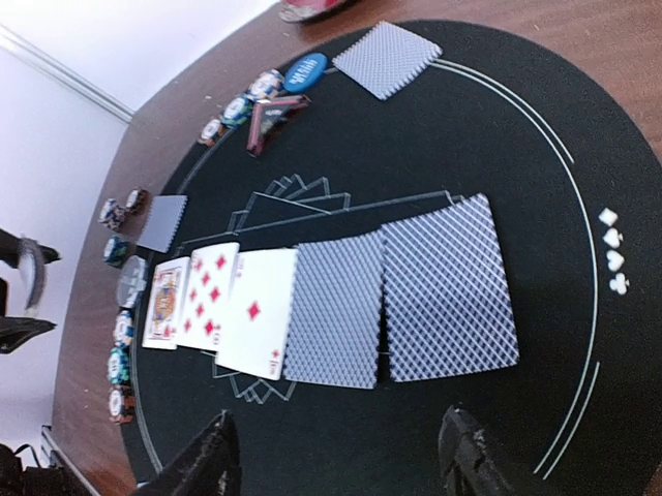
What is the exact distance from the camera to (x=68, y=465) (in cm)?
34.1

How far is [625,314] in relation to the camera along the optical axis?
0.369 ft

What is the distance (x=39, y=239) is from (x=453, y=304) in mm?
728

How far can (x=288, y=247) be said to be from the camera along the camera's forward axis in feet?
0.77

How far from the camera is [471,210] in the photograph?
0.561ft

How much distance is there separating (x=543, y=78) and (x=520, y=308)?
14.0 centimetres

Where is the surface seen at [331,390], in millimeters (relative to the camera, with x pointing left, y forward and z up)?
(2, 178, -78)

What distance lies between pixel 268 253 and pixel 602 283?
0.20 m

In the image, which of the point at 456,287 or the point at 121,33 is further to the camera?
the point at 121,33

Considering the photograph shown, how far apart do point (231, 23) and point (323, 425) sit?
2.038ft

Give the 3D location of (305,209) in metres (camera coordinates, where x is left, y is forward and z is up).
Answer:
(0.021, 0.238, 0.024)

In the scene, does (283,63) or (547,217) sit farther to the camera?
(283,63)

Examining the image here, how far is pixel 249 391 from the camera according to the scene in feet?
0.68

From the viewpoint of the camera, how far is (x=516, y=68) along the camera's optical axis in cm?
18.4

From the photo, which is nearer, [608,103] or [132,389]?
[608,103]

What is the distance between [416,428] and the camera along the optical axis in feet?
0.48

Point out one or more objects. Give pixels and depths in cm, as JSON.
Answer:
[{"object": "black mat", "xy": [414, 134], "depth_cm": 21.0}]

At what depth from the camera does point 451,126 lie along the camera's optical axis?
19.7 centimetres
